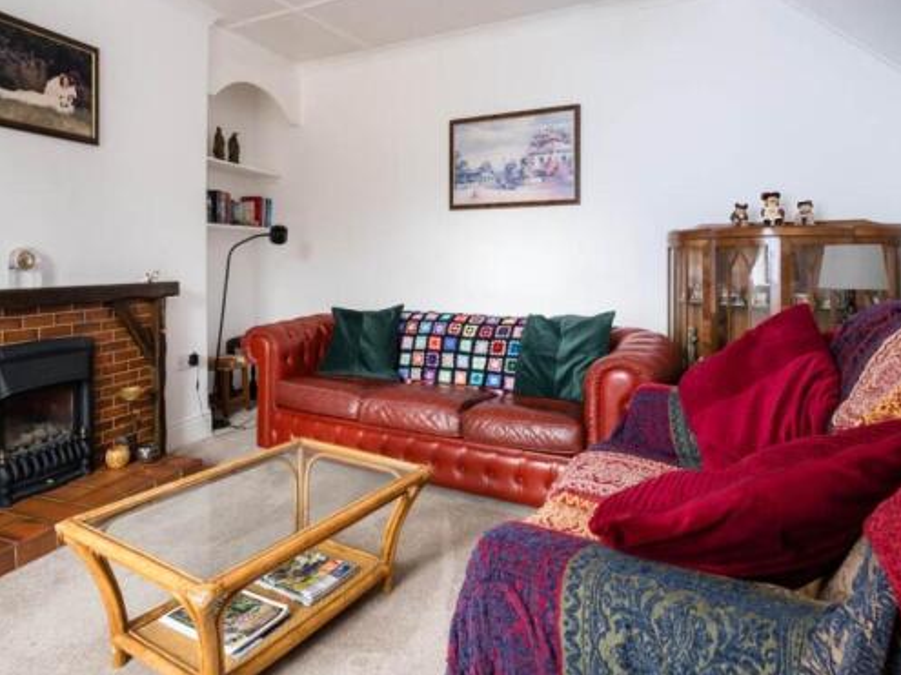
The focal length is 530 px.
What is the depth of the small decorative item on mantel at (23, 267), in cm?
224.3
